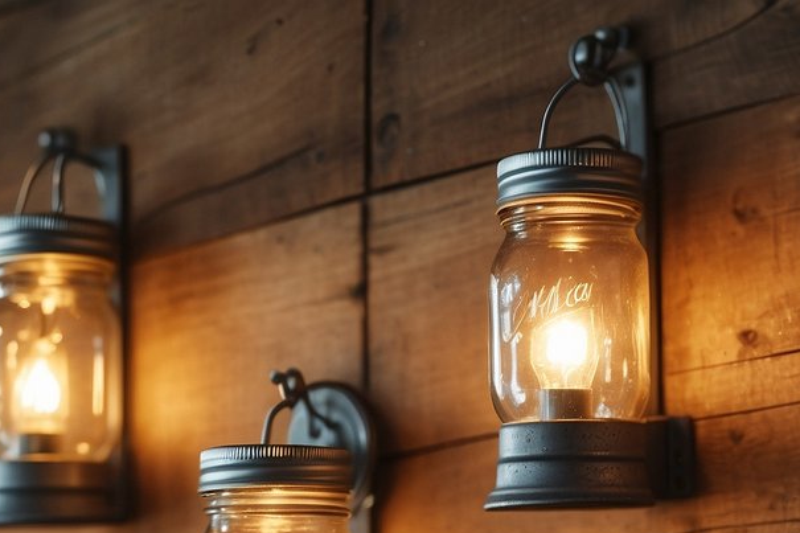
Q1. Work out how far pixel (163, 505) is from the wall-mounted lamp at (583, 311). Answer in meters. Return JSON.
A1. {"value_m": 0.42}

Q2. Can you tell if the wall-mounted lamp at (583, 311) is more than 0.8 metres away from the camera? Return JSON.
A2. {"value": true}

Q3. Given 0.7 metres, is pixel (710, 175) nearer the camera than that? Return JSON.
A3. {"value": false}

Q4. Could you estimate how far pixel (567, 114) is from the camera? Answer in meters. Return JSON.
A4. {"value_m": 1.60}

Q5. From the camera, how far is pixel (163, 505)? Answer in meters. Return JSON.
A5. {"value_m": 1.83}

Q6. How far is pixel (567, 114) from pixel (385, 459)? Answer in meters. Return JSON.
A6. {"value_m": 0.23}

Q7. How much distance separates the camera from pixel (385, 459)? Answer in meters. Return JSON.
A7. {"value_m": 1.69}

